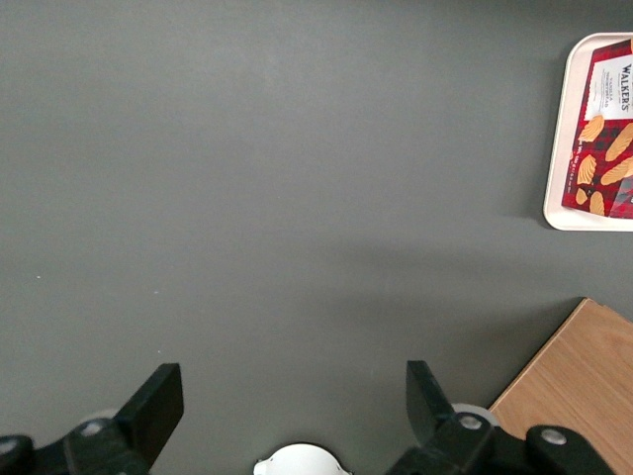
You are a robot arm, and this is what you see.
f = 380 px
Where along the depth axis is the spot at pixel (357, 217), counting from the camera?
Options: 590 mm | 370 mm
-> 590 mm
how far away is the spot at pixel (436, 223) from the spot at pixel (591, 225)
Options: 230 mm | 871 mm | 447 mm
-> 230 mm
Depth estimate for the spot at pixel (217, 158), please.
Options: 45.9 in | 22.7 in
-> 22.7 in
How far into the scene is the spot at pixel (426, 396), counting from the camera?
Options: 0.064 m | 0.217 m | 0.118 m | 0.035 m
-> 0.118 m
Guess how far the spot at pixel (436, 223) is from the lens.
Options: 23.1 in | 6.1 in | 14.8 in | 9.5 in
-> 23.1 in
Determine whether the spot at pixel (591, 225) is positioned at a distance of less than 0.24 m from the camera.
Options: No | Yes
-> No
